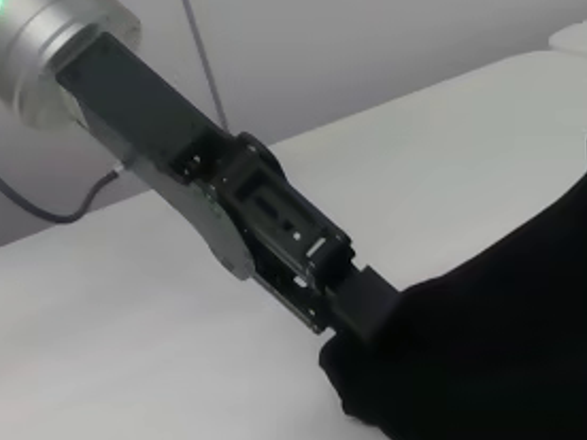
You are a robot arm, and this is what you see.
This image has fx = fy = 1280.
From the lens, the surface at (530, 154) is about 27.1in away.
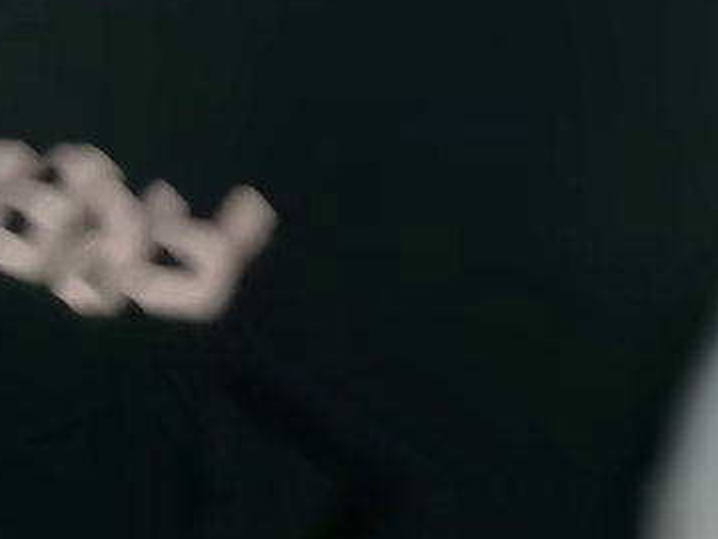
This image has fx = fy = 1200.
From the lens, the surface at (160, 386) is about 13.9in away.
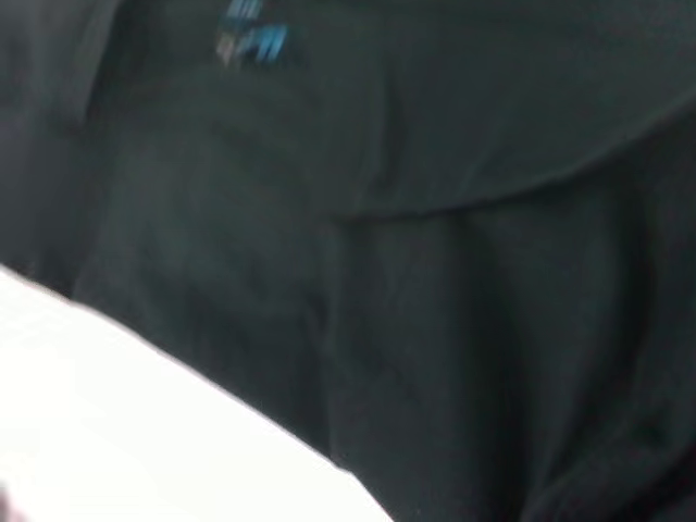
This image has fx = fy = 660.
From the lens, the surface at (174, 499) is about 11.7in away.
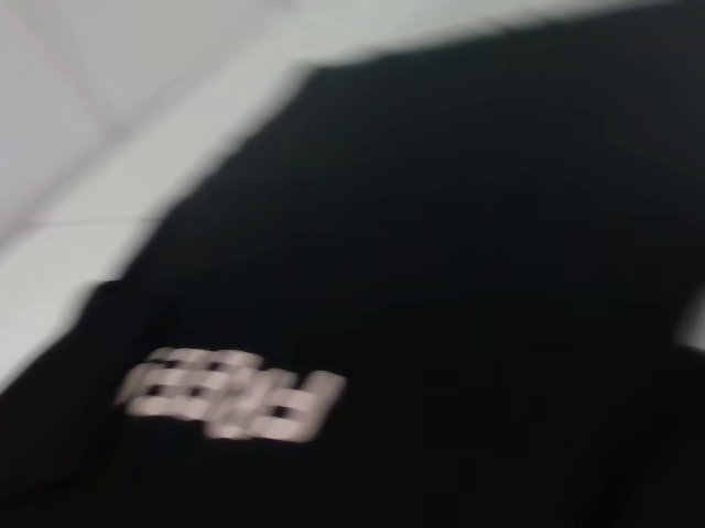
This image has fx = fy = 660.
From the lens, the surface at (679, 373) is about 11.1in away.
